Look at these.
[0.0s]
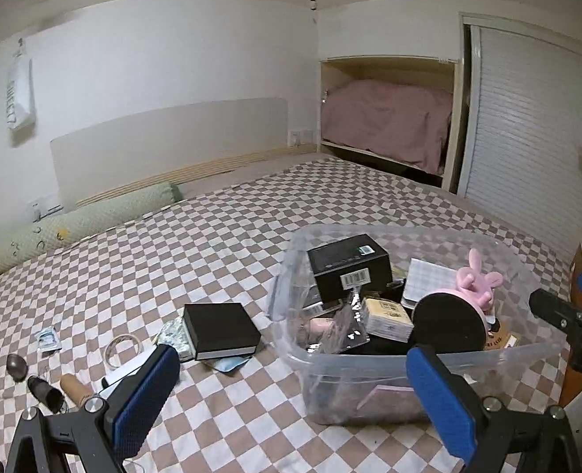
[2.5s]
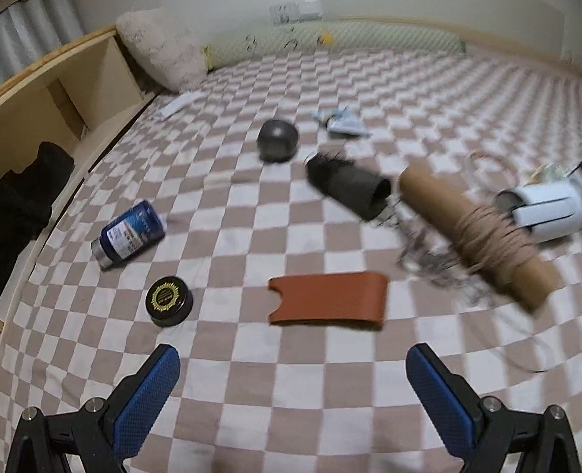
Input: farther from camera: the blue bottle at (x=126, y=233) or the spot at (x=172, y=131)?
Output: spot at (x=172, y=131)
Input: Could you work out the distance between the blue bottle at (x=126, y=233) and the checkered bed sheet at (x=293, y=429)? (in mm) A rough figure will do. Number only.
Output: 264
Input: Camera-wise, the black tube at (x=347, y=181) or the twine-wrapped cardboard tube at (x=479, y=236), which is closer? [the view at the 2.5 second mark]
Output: twine-wrapped cardboard tube
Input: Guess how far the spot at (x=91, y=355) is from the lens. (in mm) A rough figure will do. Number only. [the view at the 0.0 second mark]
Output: 402
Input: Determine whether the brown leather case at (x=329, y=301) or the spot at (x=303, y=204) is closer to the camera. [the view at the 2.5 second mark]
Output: brown leather case at (x=329, y=301)
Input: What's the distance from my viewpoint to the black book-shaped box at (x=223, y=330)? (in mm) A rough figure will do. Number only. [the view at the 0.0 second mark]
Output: 422
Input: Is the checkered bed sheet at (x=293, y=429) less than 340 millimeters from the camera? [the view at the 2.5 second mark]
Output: Yes
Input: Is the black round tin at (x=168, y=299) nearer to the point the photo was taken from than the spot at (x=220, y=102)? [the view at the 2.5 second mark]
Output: Yes
